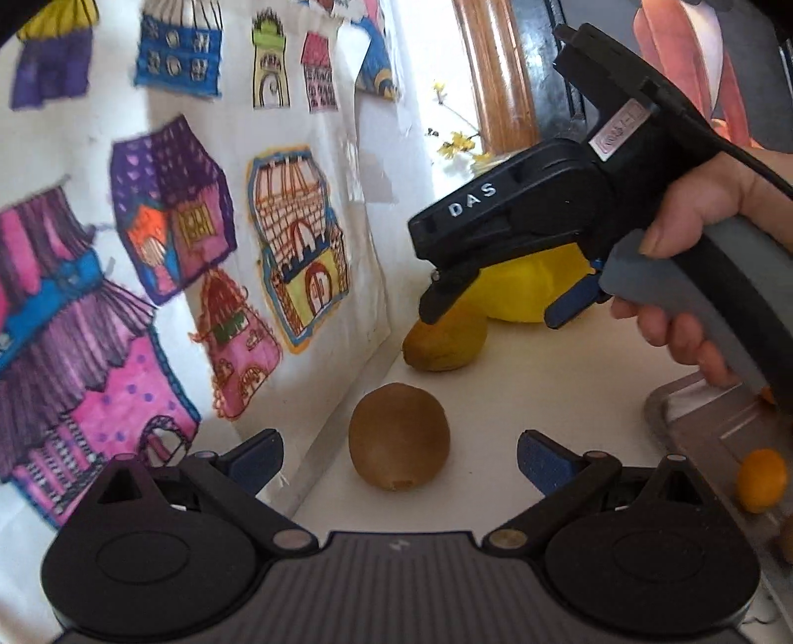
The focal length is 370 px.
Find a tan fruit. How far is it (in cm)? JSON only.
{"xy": [444, 345], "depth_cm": 27.7}
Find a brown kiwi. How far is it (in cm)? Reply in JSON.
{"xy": [400, 437], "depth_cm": 18.0}
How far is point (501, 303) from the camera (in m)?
0.323
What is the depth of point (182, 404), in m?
0.117
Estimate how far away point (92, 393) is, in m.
0.085
